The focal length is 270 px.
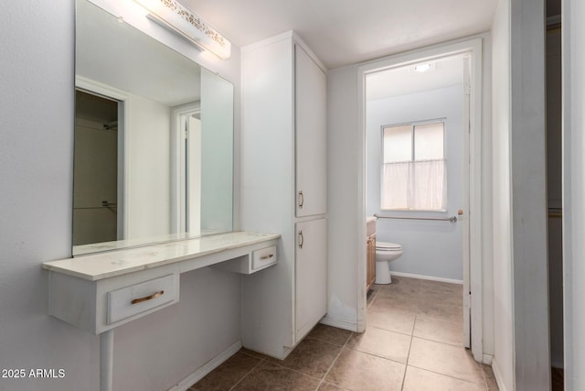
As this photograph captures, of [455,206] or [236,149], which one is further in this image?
[455,206]

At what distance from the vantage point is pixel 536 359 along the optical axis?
124cm

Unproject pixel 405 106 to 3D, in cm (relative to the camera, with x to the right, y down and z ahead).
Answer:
(152, -119, 361)

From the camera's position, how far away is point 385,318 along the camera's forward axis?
2463mm

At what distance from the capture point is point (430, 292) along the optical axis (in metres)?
3.06

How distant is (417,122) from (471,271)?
2.24 meters

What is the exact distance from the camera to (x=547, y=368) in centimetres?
123

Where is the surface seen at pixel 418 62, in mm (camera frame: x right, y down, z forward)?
(990, -1044, 2111)

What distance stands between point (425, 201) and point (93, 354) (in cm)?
357

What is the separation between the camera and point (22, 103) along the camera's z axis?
0.97m

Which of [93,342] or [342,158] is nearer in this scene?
[93,342]

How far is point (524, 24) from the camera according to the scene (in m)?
1.27

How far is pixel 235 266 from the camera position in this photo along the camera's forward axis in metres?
1.63

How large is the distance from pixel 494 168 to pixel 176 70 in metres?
2.08

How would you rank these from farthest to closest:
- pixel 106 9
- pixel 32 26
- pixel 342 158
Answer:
pixel 342 158 > pixel 106 9 > pixel 32 26

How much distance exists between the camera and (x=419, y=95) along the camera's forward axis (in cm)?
352

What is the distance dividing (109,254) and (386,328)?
2.13m

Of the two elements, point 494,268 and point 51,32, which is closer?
point 51,32

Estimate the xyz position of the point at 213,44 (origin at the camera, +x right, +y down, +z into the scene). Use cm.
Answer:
(-50, -96, 170)

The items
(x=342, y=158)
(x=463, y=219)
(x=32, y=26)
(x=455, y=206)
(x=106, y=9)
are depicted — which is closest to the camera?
(x=32, y=26)

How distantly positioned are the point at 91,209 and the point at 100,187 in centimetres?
11

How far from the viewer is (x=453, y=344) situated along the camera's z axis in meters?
2.02

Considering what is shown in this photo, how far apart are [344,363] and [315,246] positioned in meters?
0.82
